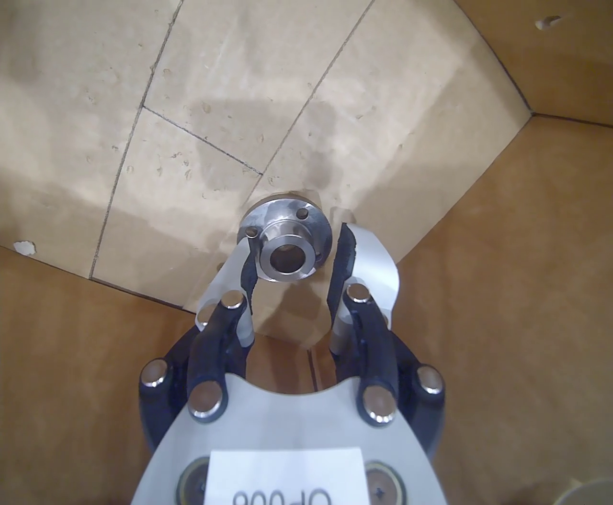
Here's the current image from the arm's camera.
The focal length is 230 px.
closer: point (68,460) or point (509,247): point (68,460)
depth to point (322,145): 111 millimeters
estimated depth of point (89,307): 124 millimeters
